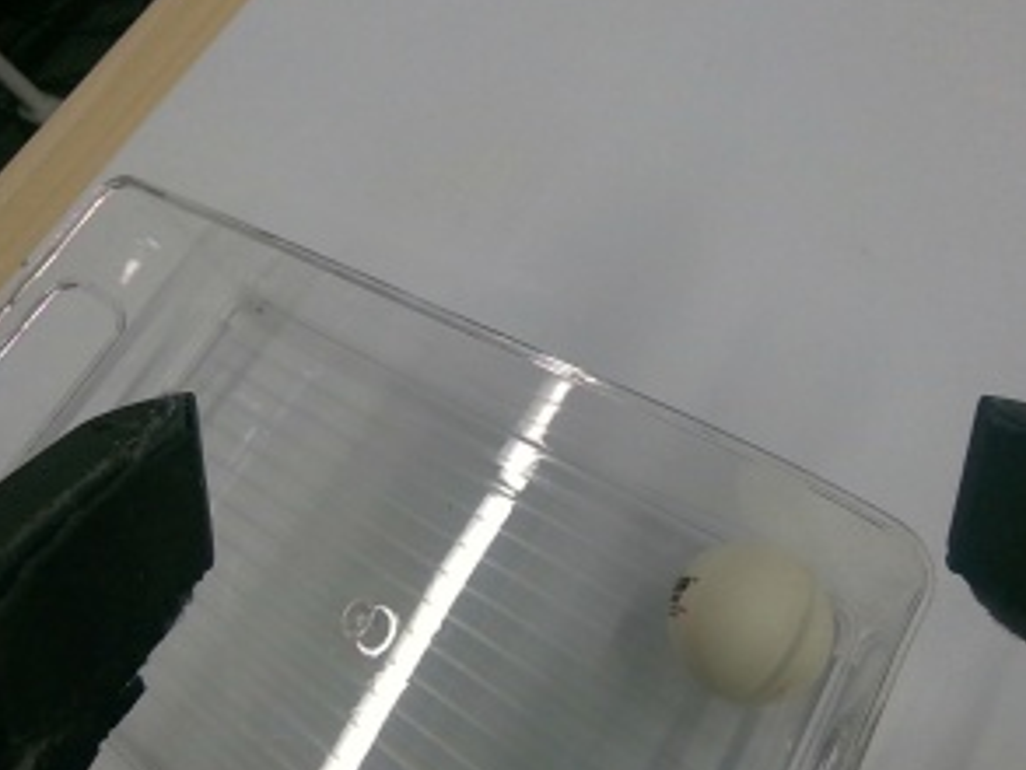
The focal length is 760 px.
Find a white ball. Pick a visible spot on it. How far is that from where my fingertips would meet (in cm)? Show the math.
Where the fingertips would meet: pixel (576, 421), depth ≈ 11.4 cm
White ball: pixel (751, 603), depth ≈ 18.1 cm
Forward = object depth - fingertip depth = 18.1 - 11.4 = 6.7 cm
Right of the fingertips ≈ 4.8 cm
Down from the fingertips ≈ 4.8 cm
Distance = √(forward² + right² + down²) = √(6.7² + 4.8² + 4.8²) = 9.5 cm
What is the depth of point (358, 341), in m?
0.299
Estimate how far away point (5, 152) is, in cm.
153.2
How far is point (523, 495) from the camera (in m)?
0.254
